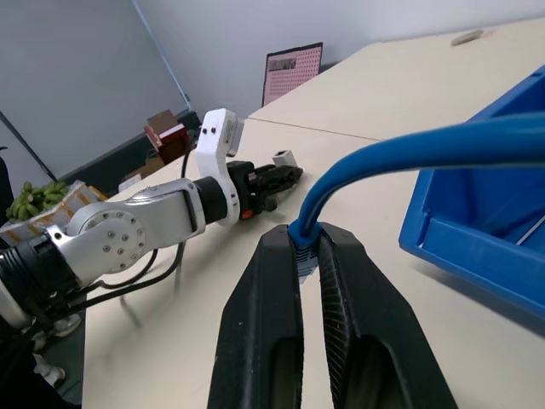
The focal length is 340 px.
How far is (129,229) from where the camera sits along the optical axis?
0.282 m

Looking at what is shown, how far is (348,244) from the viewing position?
80 millimetres

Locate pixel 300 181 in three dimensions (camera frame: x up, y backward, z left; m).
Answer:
(0.029, -0.414, -0.039)

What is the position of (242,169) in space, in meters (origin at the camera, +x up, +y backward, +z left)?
(0.038, -0.358, 0.028)

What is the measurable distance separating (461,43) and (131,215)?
60.2cm

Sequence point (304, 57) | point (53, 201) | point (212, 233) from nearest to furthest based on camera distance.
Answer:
point (212, 233), point (304, 57), point (53, 201)

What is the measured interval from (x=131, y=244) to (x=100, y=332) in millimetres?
103

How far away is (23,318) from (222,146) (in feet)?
0.704

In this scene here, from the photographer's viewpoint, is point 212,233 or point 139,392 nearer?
point 139,392

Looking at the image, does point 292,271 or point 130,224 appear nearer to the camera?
point 292,271

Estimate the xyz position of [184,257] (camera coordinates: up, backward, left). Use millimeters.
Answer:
(-59, -370, 92)

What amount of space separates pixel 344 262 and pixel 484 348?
154mm

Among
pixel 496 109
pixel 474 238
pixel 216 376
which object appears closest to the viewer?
pixel 216 376

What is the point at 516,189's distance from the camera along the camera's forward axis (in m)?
0.228

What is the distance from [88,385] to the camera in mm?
272

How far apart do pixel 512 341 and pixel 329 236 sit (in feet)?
0.508

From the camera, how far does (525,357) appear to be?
16.5cm

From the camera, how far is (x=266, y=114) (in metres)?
0.701

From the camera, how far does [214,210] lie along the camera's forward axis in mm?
334

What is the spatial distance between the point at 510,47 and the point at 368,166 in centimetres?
57.1

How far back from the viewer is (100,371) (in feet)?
0.913

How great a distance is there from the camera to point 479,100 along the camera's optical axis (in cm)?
38.8

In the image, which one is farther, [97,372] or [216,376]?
[97,372]
